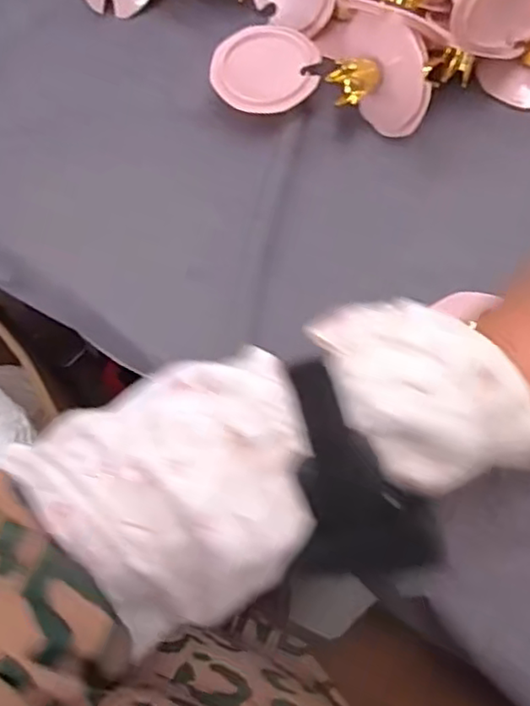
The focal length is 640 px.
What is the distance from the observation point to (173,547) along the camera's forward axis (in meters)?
0.260

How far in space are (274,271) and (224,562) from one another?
0.211m

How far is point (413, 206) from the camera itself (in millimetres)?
433

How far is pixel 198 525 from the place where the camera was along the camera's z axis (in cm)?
25.8

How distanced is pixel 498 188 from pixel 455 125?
0.193 ft

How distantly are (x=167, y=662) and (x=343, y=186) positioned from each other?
1.036 ft

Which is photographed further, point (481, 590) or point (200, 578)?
point (481, 590)

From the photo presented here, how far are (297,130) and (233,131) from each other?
0.152 ft

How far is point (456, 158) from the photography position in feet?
1.458

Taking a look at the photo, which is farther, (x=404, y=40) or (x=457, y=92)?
(x=457, y=92)

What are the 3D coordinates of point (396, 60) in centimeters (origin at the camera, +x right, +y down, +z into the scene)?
(8.4, -18.7, 41.0)

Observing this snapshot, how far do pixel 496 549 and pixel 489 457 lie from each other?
0.422 ft

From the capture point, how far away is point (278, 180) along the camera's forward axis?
1.436ft

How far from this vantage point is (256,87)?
1.464ft

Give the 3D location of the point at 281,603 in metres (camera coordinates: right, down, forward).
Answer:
(0.014, 0.215, 0.554)

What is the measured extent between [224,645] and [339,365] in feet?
0.712

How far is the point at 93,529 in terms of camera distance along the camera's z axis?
25.4cm

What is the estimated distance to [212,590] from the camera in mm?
273

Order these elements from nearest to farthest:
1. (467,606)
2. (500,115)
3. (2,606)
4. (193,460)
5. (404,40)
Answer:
(2,606) < (193,460) < (467,606) < (404,40) < (500,115)

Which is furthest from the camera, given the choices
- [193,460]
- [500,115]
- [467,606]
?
[500,115]

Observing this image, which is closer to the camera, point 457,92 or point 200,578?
point 200,578

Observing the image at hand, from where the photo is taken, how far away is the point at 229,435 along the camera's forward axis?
26.1cm

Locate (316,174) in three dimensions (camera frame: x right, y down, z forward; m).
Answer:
(0.036, -0.123, 0.440)
